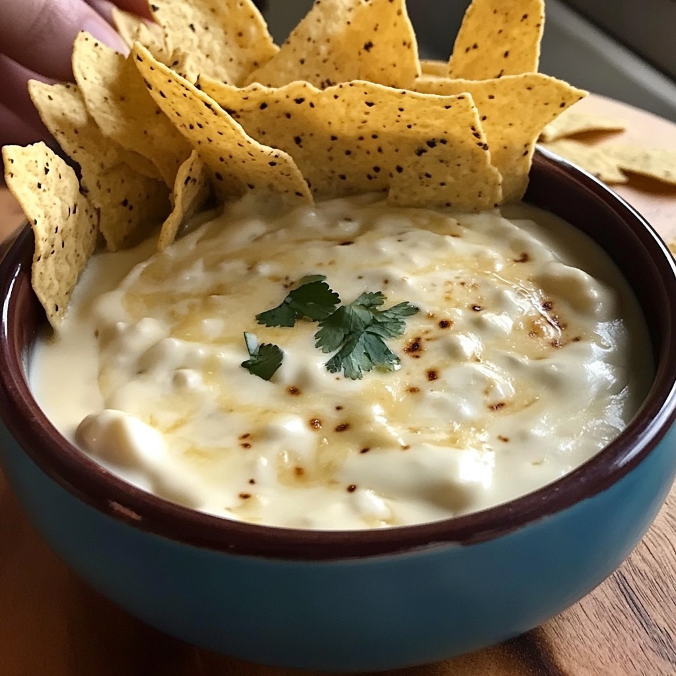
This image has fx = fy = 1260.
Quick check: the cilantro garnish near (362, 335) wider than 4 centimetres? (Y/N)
N
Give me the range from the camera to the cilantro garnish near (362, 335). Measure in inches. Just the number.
10.2
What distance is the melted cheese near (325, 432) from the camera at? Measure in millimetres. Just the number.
243
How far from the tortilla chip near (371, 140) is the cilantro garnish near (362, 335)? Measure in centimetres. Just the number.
5.7
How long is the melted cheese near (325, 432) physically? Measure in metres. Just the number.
0.124
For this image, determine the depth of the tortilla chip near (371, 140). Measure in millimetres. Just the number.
293
